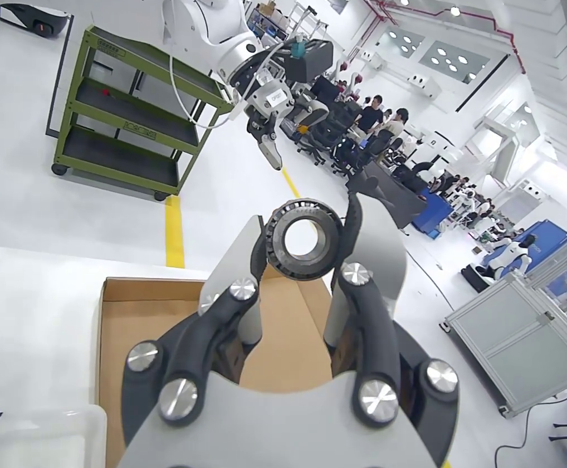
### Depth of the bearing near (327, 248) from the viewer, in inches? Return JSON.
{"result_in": 4.8}

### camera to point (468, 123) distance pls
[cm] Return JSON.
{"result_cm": 548.6}

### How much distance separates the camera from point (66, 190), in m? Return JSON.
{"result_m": 1.310}

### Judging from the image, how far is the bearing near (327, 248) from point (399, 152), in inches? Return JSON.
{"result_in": 150.4}

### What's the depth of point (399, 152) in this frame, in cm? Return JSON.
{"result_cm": 344.5}

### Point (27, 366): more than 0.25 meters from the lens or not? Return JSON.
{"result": true}

